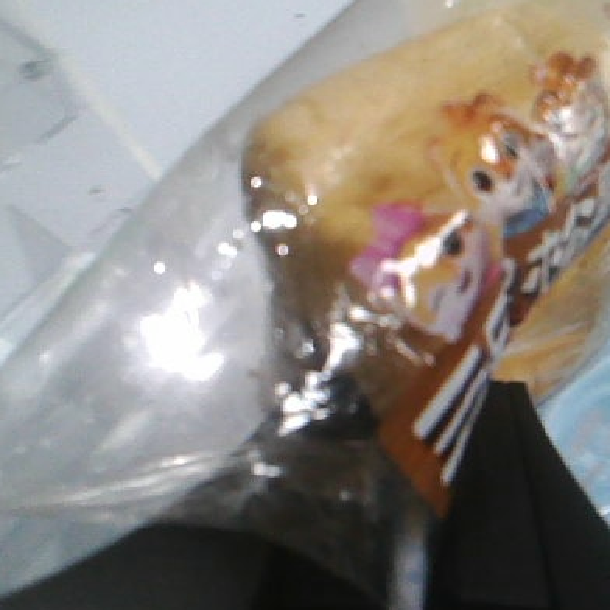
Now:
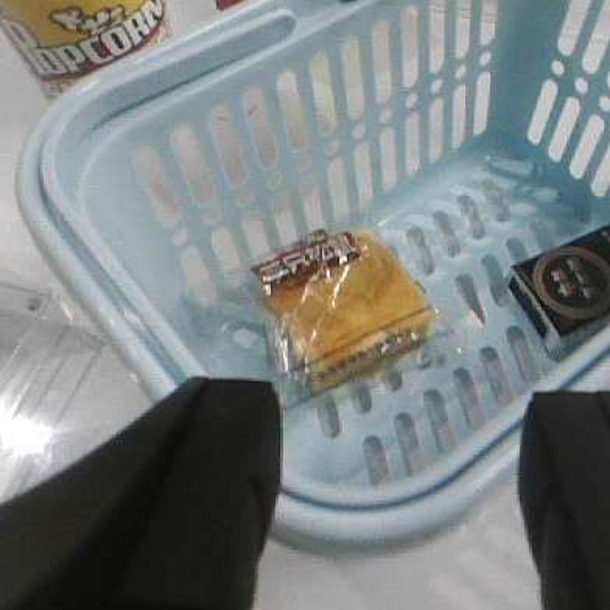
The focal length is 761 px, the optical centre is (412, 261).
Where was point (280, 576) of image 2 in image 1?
out of view
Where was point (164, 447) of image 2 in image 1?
on the gripper
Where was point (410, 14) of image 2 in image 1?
out of view
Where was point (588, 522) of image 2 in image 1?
on the gripper
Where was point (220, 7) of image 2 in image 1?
hidden
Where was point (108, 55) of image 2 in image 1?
hidden
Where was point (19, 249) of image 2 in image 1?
hidden
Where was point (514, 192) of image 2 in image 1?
out of view
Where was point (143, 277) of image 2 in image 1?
hidden
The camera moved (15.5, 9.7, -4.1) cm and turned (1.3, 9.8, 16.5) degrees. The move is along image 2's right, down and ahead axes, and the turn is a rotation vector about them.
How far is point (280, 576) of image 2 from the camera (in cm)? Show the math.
In image 1: out of view, so can't triangulate
Depth by eye ≈ 38.7 cm
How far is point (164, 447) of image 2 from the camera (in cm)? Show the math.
In image 1: it moves with the camera, so can't triangulate
Depth by eye ≈ 9.4 cm
